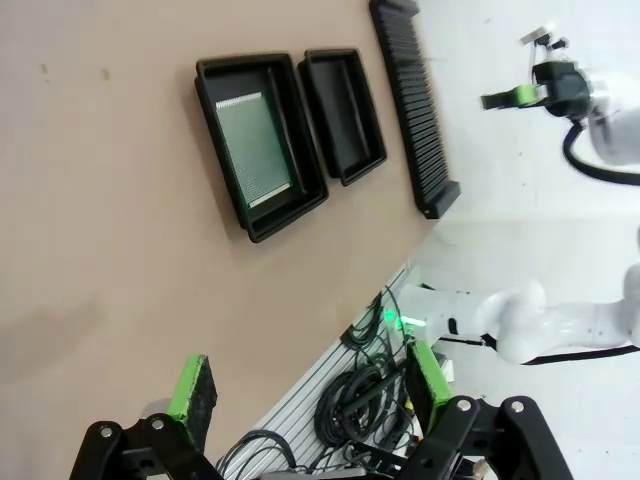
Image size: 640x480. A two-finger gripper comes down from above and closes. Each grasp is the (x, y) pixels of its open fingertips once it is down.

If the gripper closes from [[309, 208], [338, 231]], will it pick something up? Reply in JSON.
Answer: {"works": false, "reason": "finger_hits_object"}

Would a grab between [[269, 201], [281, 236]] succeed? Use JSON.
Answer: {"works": true}

